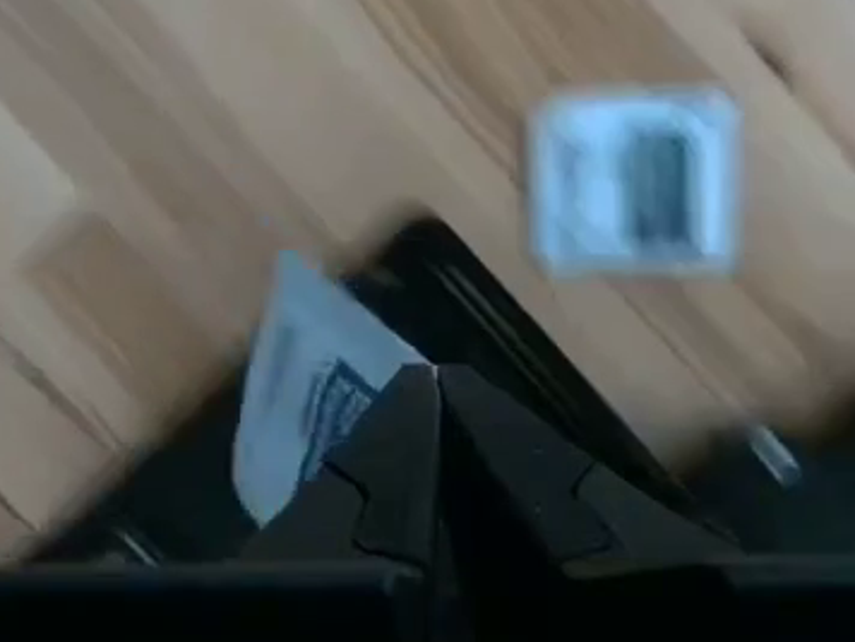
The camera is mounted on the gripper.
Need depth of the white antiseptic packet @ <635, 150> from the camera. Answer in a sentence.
The depth is 8.7 inches.
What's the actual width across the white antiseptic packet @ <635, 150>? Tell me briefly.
Roughly 2.3 inches.
